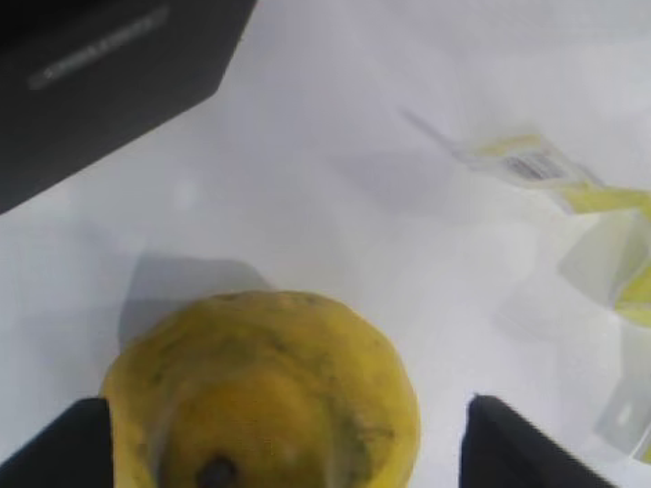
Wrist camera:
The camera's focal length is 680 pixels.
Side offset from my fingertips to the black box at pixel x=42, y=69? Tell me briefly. About 3.5 cm left, I think.
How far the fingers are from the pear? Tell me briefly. approx 1.3 cm
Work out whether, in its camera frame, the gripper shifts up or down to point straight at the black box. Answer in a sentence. It's up.
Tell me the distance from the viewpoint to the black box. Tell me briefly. Depth: 9.7 cm.
